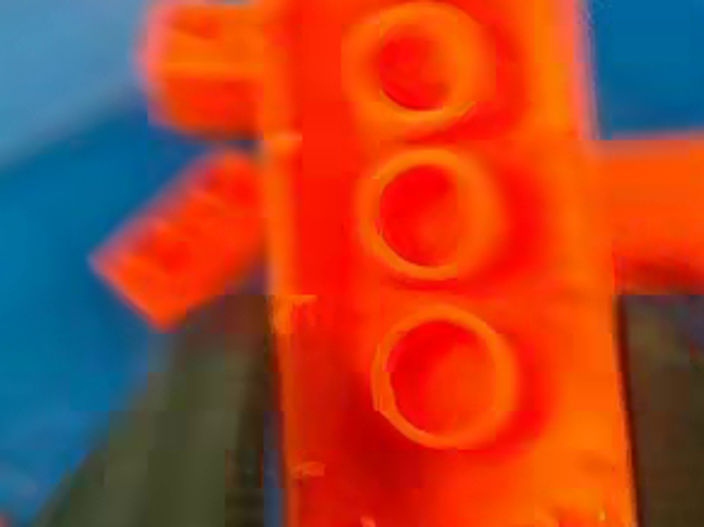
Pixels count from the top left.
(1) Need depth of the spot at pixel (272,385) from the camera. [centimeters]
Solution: Approx. 8.8 cm.
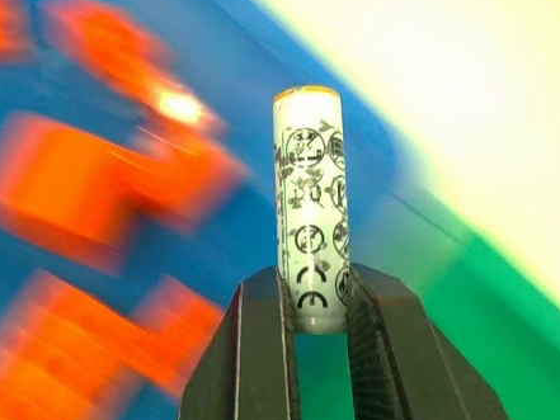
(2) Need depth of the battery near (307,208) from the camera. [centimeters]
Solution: Approx. 9.6 cm.
